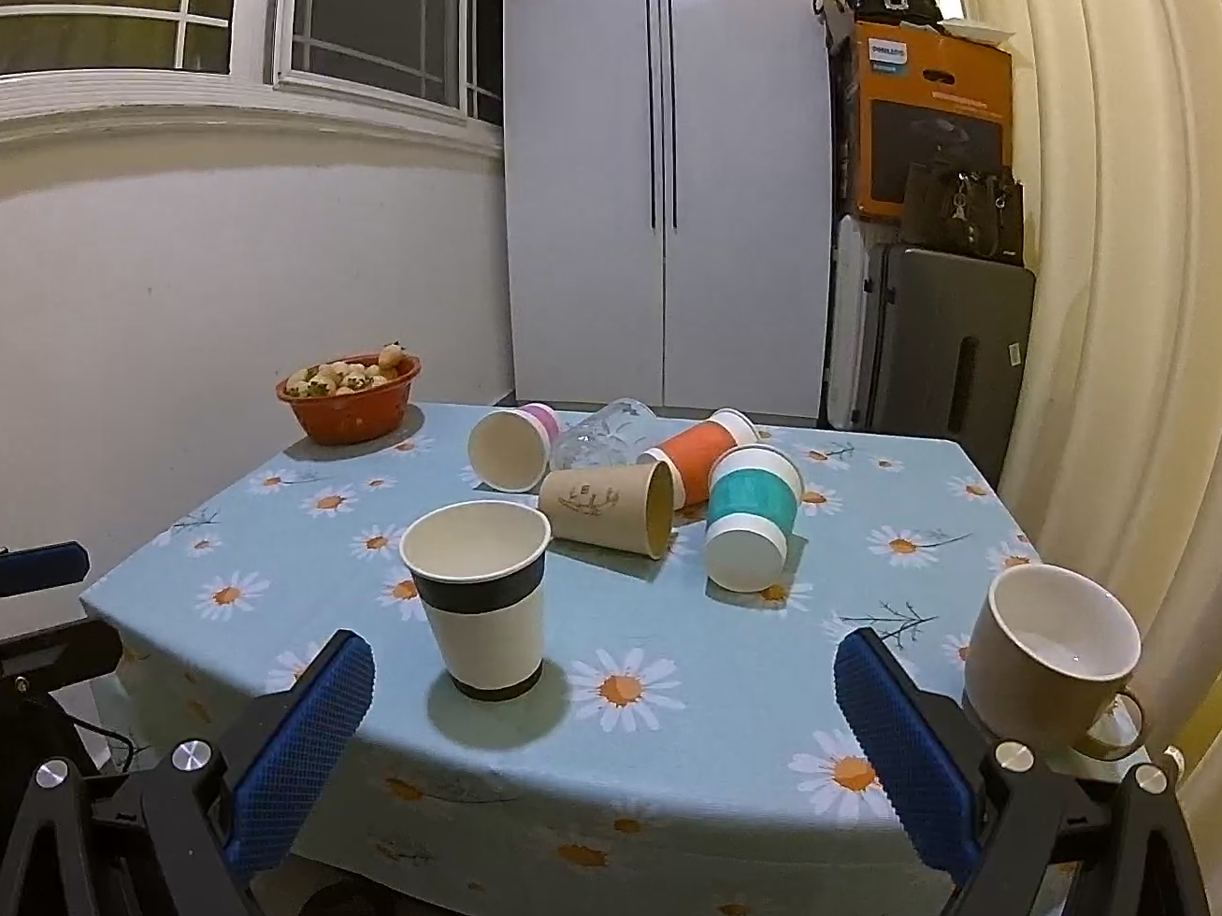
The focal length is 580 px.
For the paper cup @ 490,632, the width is 2.4 inches.
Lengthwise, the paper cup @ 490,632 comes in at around 4.2 inches.
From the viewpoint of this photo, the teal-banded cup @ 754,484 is 15.1 inches away.
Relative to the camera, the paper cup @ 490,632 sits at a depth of 10.5 inches.
